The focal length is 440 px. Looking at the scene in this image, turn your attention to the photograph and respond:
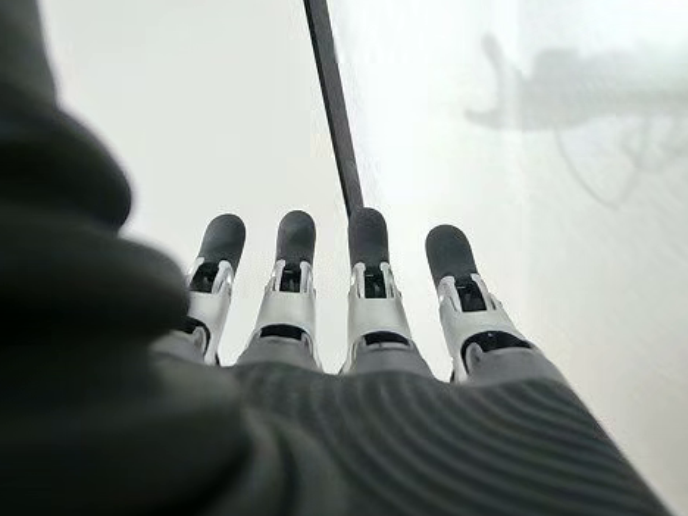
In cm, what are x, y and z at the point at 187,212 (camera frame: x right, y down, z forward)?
(-14.6, -4.2, 39.2)

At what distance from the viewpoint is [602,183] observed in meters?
0.550

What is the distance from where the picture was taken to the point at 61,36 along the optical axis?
0.913 feet

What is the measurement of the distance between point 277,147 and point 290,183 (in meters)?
0.047

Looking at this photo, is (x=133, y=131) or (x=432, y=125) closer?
(x=133, y=131)

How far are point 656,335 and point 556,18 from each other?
42.2cm

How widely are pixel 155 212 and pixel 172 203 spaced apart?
0.020m

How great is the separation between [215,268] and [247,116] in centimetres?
37.3

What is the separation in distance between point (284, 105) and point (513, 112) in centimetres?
28.1

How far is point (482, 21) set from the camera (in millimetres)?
510

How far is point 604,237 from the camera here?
22.95 inches

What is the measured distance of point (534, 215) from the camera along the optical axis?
1.996 feet

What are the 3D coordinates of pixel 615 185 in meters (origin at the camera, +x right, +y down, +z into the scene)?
(0.315, -0.086, 0.546)

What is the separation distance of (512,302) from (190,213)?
1.653 ft

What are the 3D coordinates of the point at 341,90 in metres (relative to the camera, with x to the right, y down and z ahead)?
(-0.004, -0.226, 0.579)

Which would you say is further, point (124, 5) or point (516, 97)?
point (516, 97)

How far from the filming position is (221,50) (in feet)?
1.310

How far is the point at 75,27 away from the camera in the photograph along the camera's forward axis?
0.937 feet

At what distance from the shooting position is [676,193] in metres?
0.522

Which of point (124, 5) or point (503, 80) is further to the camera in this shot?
point (503, 80)

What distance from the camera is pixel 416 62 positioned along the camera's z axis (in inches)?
22.21
